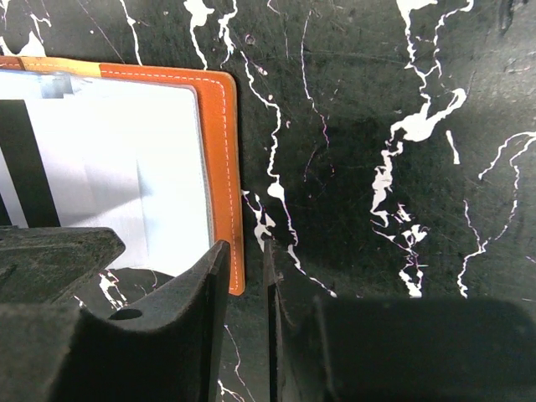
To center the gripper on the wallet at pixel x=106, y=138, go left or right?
left
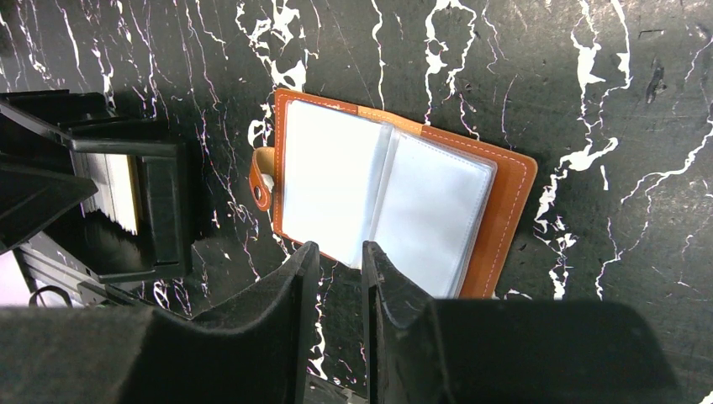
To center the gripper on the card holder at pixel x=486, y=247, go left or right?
right
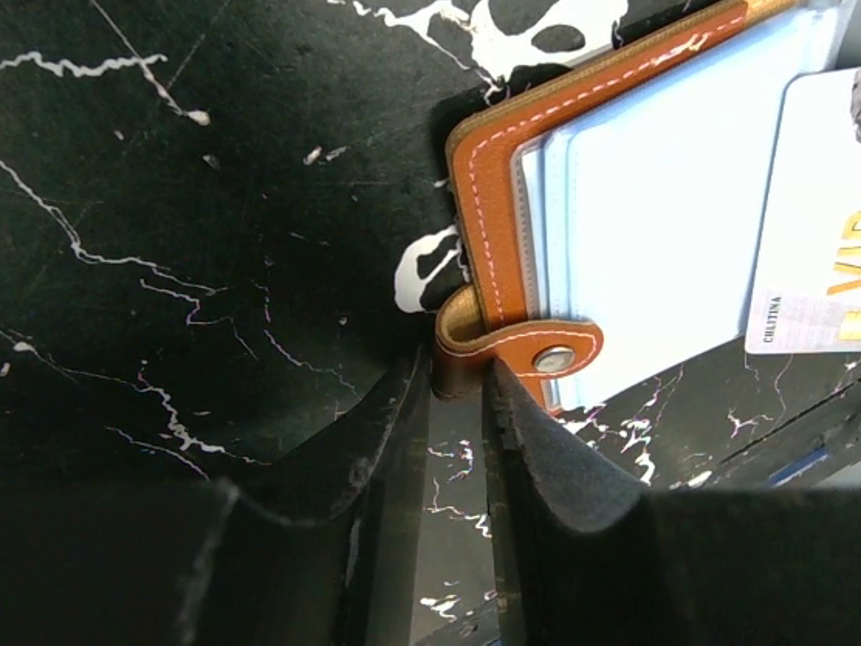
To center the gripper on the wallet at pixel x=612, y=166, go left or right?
right
